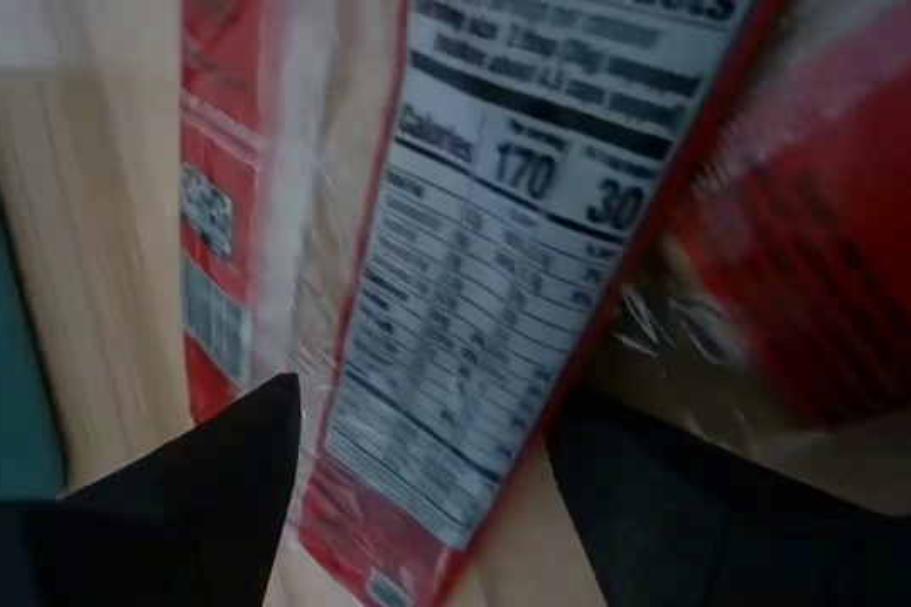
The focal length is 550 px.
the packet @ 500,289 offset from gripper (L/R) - 1.0 centimeters to the right.
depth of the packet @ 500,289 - 9.4 centimeters.
